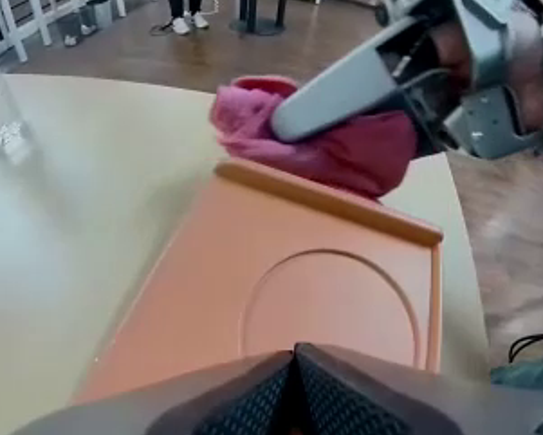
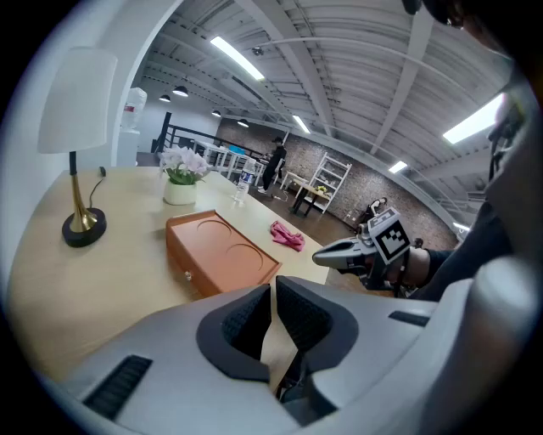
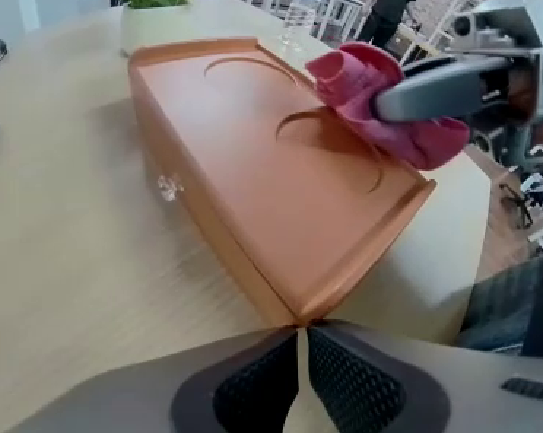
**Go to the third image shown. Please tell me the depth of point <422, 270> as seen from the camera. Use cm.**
19.8 cm.

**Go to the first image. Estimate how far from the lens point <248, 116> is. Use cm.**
That's 16.6 cm.

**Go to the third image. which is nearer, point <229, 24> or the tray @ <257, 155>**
The tray @ <257, 155> is closest.

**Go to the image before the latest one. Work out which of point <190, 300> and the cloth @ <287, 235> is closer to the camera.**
Looks like point <190, 300>.

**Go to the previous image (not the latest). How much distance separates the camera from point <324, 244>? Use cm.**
Roughly 246.6 cm from the viewpoint.

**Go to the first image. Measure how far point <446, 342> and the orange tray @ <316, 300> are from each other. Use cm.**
14.2 cm or so.

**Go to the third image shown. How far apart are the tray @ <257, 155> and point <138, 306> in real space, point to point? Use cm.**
My estimate is 12.8 cm.

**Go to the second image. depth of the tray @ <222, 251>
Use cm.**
Around 25.1 cm.

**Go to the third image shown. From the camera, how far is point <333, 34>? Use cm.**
313.0 cm from the camera.

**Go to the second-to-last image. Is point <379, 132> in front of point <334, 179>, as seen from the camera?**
yes

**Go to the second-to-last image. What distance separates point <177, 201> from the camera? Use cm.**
Depth: 39.7 cm.

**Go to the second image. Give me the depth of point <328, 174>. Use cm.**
The camera is 451.8 cm from point <328, 174>.

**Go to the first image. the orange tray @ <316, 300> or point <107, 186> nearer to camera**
The orange tray @ <316, 300> is the nearer one.

